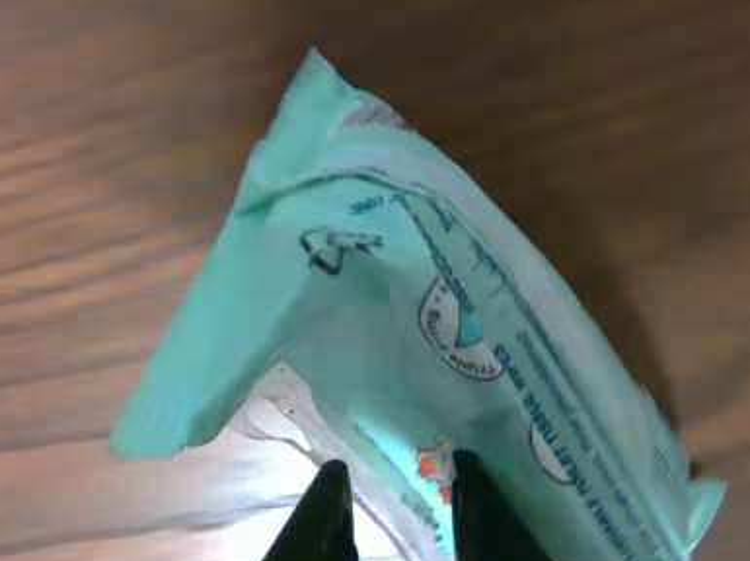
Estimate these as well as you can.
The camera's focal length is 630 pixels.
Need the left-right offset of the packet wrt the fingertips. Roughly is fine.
10 millimetres left
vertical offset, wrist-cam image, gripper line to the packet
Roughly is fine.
21 millimetres up
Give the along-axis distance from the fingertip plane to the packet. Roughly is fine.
29 millimetres
